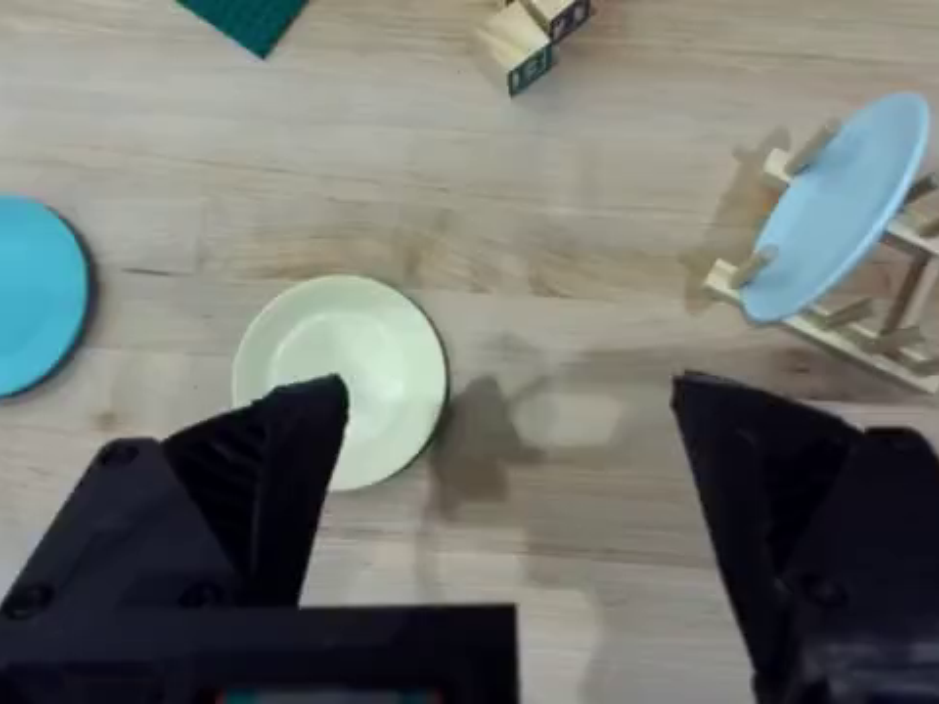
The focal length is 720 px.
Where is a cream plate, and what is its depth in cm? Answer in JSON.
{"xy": [337, 325], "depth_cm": 39.1}
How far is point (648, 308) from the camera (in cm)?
38.6
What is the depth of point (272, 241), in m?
0.400
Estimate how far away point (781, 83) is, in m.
0.397
